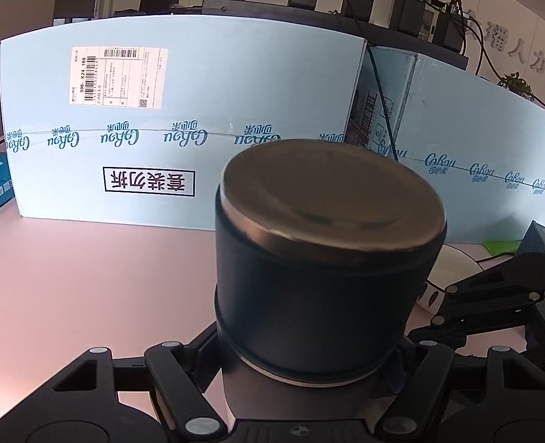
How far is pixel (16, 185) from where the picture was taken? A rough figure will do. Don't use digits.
sixteen inches
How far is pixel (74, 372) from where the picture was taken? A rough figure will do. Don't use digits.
three inches
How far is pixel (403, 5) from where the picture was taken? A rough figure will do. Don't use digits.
sixteen inches
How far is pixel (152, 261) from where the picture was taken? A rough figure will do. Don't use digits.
fifteen inches
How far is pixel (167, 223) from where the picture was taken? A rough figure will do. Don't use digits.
eighteen inches
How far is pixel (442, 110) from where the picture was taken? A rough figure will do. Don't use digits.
fifteen inches
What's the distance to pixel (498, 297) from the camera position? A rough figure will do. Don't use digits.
seven inches
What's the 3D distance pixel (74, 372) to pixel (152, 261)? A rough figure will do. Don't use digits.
thirteen inches
